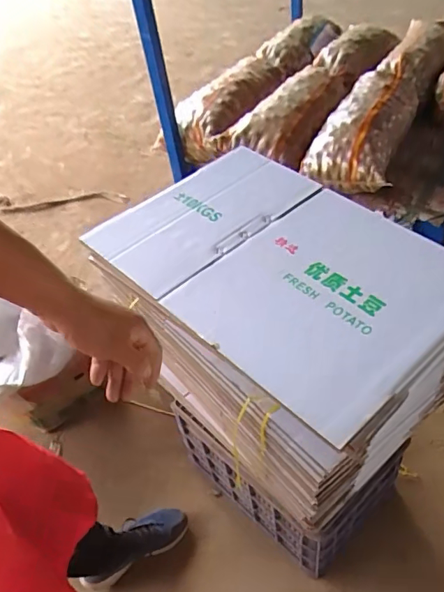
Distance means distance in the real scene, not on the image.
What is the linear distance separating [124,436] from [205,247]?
806 mm

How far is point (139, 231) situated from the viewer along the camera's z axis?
0.96 m

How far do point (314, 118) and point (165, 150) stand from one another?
0.80m

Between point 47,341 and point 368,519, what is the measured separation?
3.252 feet

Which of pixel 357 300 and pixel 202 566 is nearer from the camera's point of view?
pixel 357 300

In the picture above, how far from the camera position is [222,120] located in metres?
2.17

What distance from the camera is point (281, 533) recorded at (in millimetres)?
1078

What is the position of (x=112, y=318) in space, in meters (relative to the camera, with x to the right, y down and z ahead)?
(-0.111, 0.025, 0.511)

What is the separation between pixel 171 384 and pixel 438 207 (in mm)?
1336

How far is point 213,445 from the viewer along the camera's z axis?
3.668 feet

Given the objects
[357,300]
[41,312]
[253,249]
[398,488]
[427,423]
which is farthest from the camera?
[427,423]

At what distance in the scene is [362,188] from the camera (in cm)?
188.7

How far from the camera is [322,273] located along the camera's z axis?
804 mm

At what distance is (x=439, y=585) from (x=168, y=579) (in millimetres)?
680

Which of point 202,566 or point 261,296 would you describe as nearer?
point 261,296

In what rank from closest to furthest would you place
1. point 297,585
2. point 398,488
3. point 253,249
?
point 253,249
point 297,585
point 398,488

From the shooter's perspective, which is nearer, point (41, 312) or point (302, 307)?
point (41, 312)

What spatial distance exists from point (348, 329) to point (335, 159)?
1312 millimetres

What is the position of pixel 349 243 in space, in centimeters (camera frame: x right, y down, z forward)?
(22.6, -9.0, 84.9)

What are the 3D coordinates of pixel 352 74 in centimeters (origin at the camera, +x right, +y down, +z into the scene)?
(57.4, -94.7, 219.4)

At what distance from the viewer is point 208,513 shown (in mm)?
1277

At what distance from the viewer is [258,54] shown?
2593 millimetres

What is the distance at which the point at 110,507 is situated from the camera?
4.337 feet
